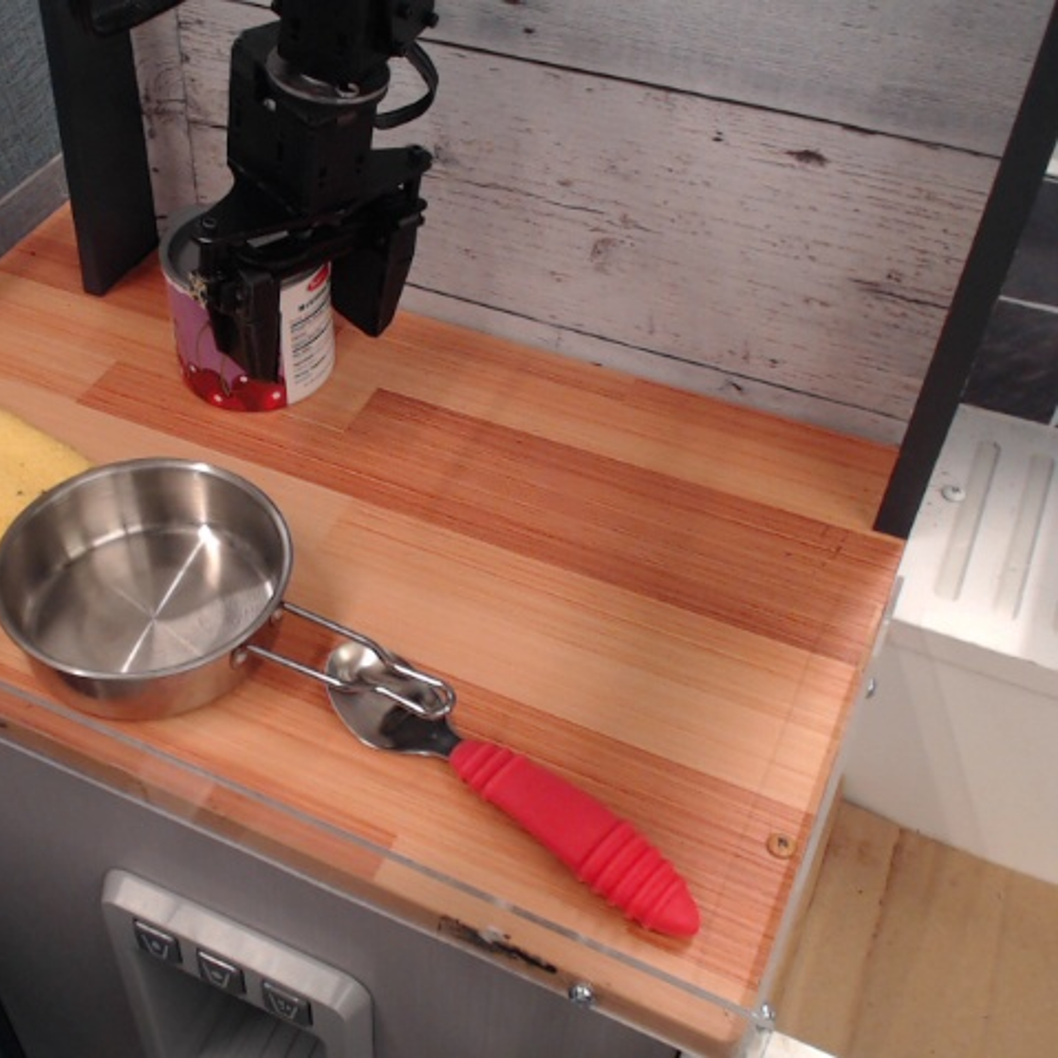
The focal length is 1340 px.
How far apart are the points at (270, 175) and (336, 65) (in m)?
0.050
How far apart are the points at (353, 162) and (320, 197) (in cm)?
1.6
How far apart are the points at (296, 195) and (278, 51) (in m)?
0.046
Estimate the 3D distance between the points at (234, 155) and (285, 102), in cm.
4.0
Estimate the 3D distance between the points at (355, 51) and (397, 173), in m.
0.070
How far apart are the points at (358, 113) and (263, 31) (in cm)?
4.5
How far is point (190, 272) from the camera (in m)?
0.447
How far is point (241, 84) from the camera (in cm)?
44.3
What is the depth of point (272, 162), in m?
0.447
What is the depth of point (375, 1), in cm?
40.3
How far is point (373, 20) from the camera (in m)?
0.407
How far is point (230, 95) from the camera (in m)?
0.451
